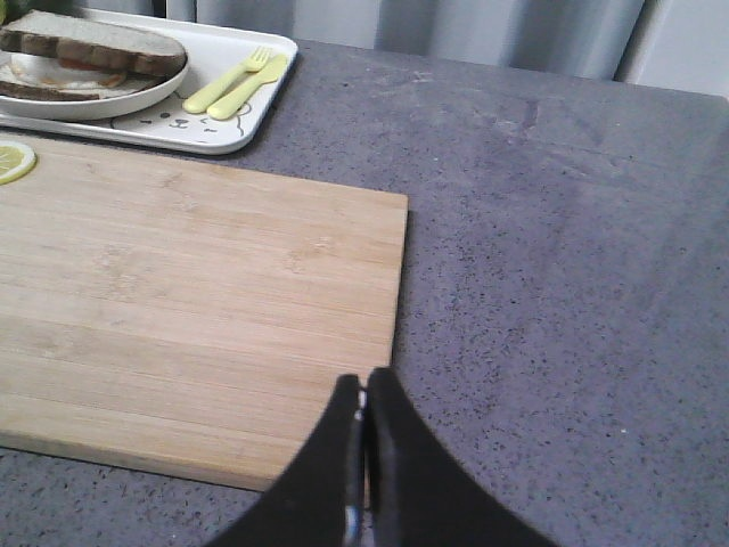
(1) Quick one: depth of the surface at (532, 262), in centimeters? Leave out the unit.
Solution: 40.8
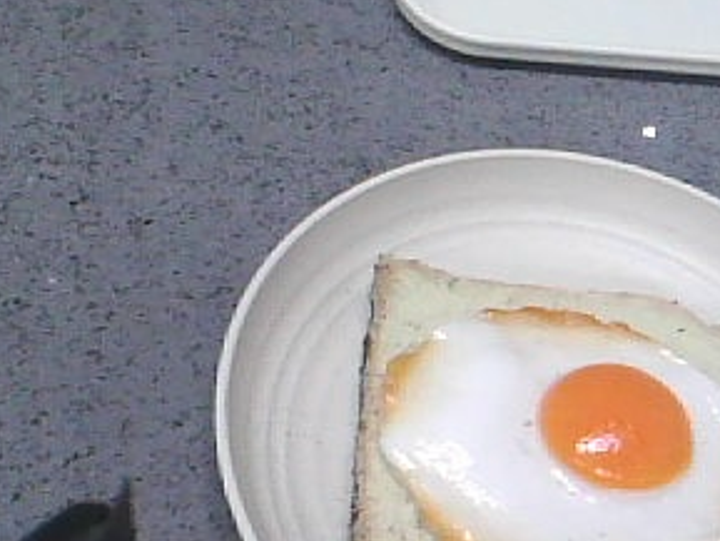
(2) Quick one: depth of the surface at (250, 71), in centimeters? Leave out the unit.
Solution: 42.7
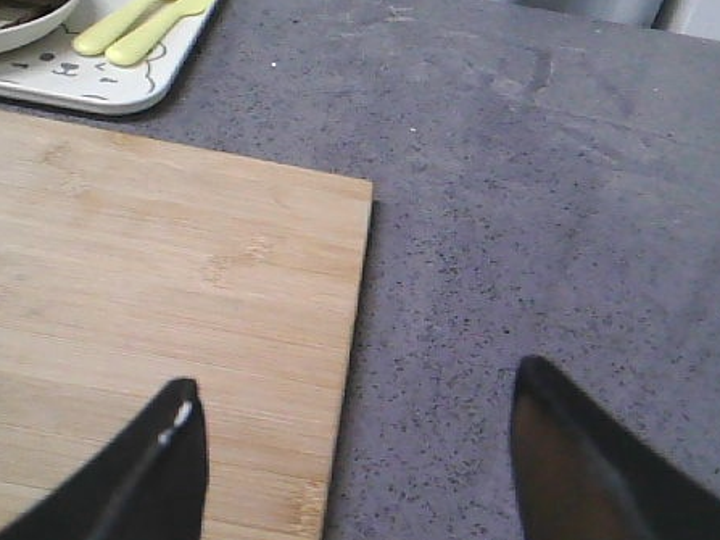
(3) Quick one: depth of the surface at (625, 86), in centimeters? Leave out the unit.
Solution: 63.5
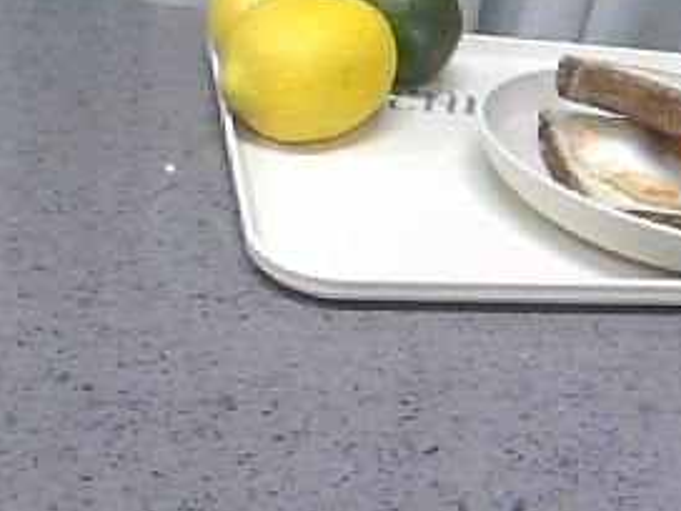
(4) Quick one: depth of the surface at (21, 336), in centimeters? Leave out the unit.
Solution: 39.7
